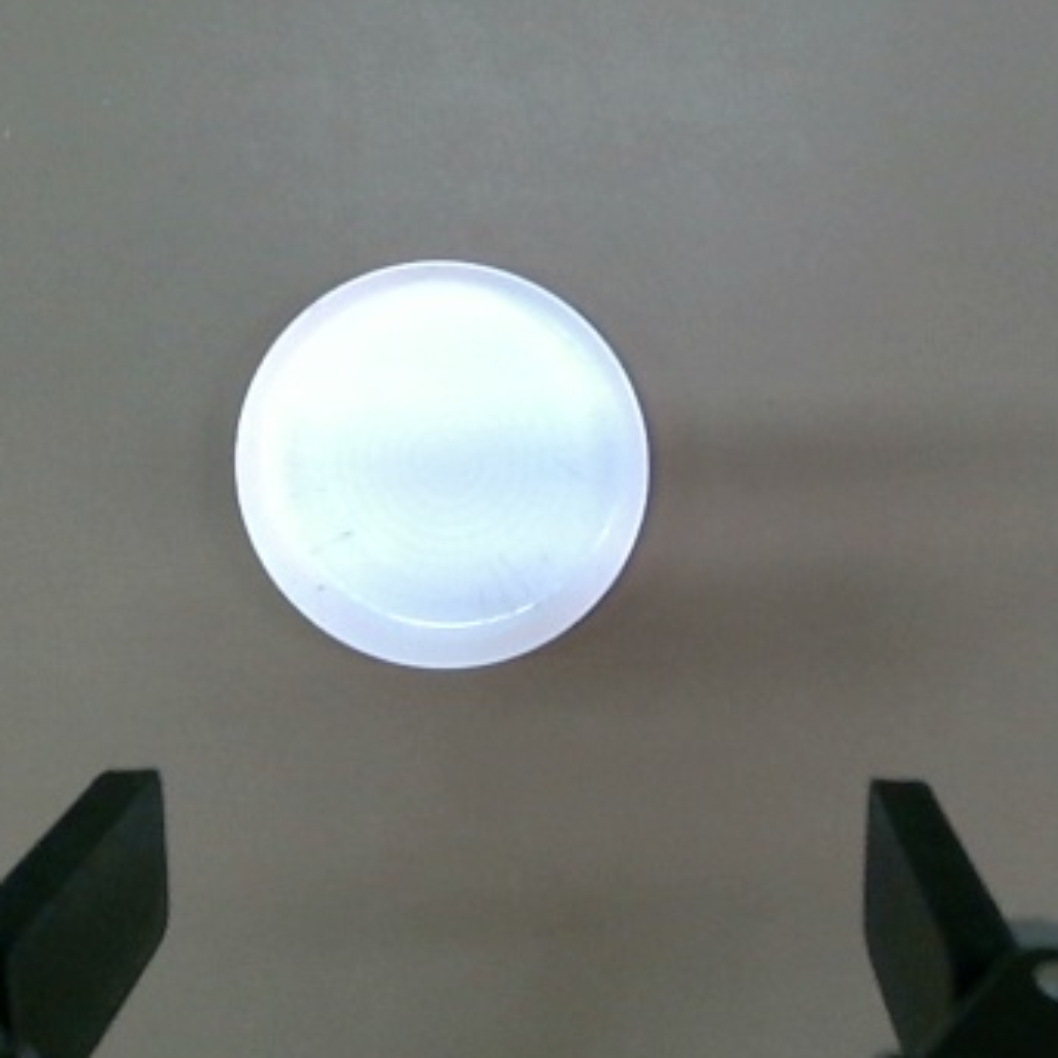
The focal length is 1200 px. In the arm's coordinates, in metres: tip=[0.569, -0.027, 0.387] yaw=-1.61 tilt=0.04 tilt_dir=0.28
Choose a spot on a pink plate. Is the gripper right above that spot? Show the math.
Pink plate: at (447, 459)
Spot straight below the gripper: (584, 440)
Offset right in the image ≈ -0.064 m
Offset up in the image ≈ -0.008 m
Image right, in the arm's axes = (cos(yaw), sin(yaw)) = (cos(-1.61), sin(-1.61)) = (-0.039, -0.999)
Image up, in the arm's axes = (-sin(yaw), cos(yaw)) = (0.999, -0.039)
Move = offset right * image right + offset up * image up = -0.064 * (-0.039, -0.999) + (-0.008) * (0.999, -0.039) = (-0.005, 0.064) m
Goal = tip + move = (0.569, -0.027) + (-0.005, 0.064) = (0.564, 0.037) m
Distance to move = sqrt((-0.005)^2 + 0.064^2) = 0.064 m
Lined up (within 0.02 m)? 0.064 >= 0.02, so no
